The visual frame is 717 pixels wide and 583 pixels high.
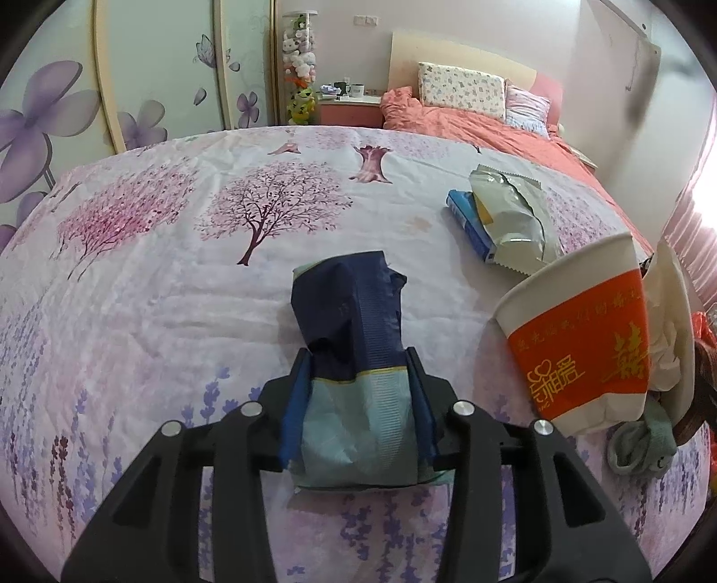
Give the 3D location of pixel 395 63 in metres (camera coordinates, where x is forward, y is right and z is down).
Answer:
(1.459, 0.276, -1.641)

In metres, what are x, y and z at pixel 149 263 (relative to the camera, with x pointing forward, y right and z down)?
(0.162, -0.154, -0.022)

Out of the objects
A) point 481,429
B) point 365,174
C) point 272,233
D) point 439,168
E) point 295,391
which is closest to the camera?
point 481,429

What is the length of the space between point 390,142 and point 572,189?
0.979 ft

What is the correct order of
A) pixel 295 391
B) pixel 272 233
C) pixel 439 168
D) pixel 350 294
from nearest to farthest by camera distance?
pixel 295 391, pixel 350 294, pixel 272 233, pixel 439 168

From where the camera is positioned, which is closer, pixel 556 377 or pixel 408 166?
pixel 556 377

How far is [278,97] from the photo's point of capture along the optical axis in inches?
67.30

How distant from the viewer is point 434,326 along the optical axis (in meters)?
0.145

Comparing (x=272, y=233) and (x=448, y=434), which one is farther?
(x=272, y=233)

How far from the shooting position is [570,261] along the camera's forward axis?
90mm

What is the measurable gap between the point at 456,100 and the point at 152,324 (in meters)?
2.044

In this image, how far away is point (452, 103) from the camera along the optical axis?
57.84 inches

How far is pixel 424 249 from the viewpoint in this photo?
0.184 m

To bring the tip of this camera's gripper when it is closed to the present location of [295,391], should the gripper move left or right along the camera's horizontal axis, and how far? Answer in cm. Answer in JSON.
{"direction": "left", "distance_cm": 2.1}

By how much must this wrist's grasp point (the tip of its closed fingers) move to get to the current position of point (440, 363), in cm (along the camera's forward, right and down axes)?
(0.1, 4.2, 0.1)

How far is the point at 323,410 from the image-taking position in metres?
0.096

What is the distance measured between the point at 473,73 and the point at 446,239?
2062 mm

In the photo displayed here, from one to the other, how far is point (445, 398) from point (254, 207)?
195mm

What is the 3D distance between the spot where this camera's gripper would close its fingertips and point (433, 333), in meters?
0.044

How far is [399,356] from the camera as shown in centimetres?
9.9

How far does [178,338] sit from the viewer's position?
128 mm

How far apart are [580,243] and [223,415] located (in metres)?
0.334

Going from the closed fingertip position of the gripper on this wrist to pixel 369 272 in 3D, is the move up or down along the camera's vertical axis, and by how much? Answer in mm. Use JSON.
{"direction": "up", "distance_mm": 43}

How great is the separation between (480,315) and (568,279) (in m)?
0.065

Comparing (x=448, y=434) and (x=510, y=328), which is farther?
(x=510, y=328)

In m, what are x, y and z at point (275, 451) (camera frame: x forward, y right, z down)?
(0.064, -0.022, 0.043)

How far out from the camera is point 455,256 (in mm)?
182
